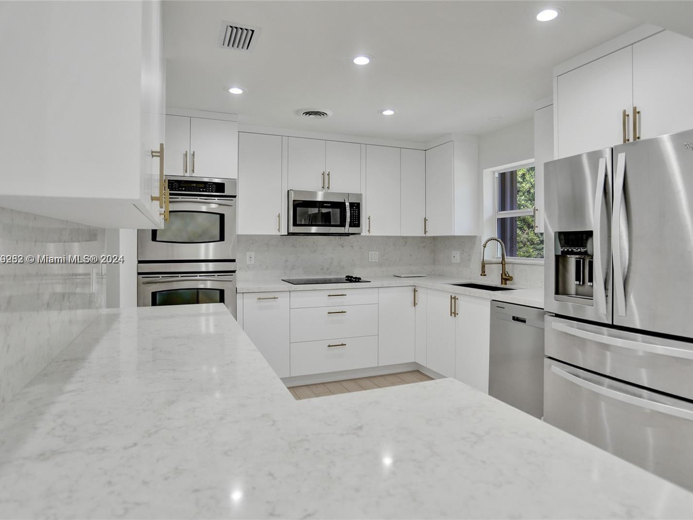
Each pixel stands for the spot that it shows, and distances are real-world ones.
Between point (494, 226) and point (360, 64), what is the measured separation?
2.19 meters

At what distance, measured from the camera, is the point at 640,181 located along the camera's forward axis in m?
1.86

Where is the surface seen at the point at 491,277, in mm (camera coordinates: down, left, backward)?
(163, -1332, -3928)

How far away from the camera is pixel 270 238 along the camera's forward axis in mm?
4174

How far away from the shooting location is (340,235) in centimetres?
418

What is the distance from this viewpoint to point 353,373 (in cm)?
387

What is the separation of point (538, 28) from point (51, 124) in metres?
2.13

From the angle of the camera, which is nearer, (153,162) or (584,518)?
(584,518)

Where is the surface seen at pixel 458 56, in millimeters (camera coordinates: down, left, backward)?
(-1128, -624, -2380)

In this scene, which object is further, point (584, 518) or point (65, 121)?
point (65, 121)

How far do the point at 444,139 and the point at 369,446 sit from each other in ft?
12.4

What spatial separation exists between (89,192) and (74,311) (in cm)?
104

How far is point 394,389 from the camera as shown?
977 mm

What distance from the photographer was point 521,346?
2.72m

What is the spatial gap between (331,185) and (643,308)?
273cm

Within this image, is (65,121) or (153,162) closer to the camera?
(65,121)

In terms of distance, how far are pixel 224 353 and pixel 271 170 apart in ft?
8.61

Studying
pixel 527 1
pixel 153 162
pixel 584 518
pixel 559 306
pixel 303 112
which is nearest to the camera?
pixel 584 518

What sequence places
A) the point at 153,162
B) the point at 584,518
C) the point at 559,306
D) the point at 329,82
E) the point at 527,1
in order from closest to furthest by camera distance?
1. the point at 584,518
2. the point at 153,162
3. the point at 527,1
4. the point at 559,306
5. the point at 329,82

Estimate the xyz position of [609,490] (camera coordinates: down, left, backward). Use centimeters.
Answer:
(31, -35, -57)

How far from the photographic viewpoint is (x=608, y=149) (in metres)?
2.01

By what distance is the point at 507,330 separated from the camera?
284 cm

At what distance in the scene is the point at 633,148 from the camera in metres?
1.89
